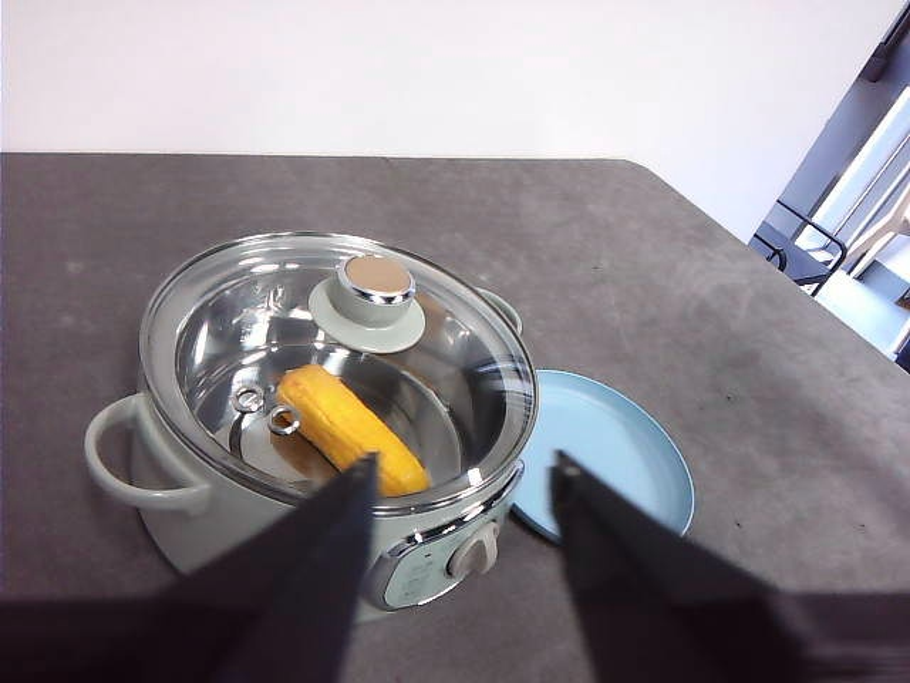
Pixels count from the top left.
Lateral avoidance of the lid at [408, 335]: which direction should the gripper move?
Answer: Right
To widen the gripper's gap from the corn at [343, 427], is a move to the left or to the right needed?
Answer: Right
Would the fingertips end up short of the lid at [408, 335] if the gripper moved forward exactly 150 mm? Return a boolean.
Answer: True
